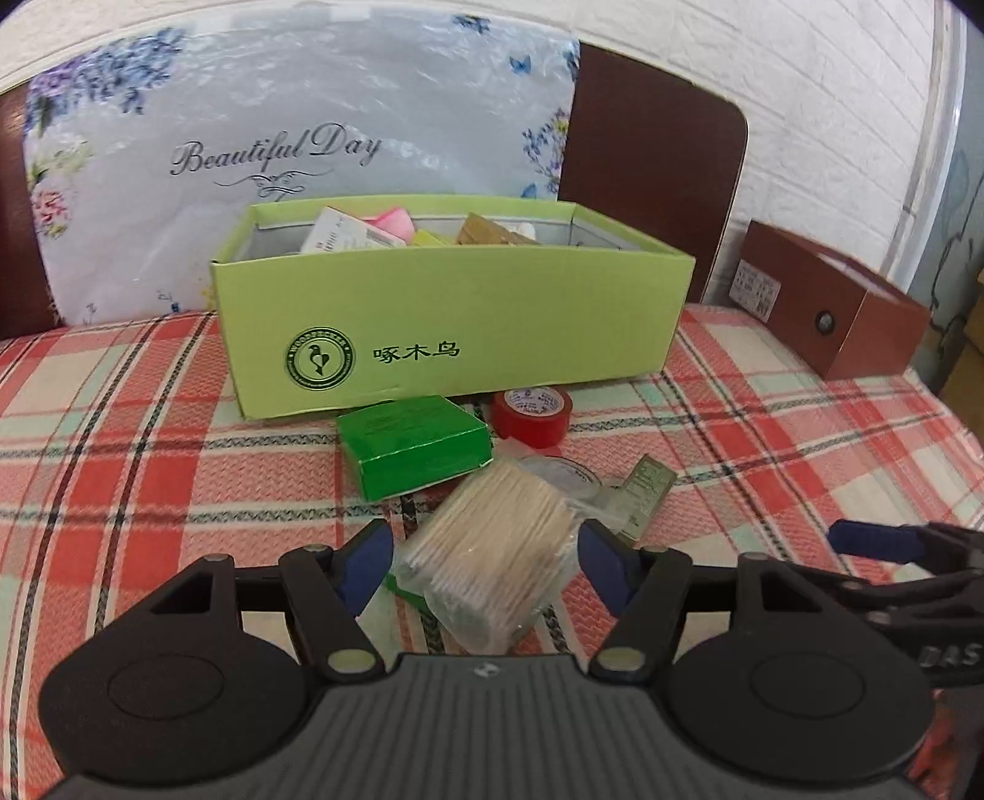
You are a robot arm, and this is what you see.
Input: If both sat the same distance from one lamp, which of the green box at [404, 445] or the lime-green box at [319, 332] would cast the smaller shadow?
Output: The green box.
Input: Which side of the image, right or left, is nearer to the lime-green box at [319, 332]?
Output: Left.
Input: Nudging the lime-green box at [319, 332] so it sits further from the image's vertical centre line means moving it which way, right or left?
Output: Left.
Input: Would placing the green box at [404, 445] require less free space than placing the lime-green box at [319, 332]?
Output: Yes.
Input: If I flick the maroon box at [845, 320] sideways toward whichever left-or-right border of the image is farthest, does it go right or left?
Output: Left.
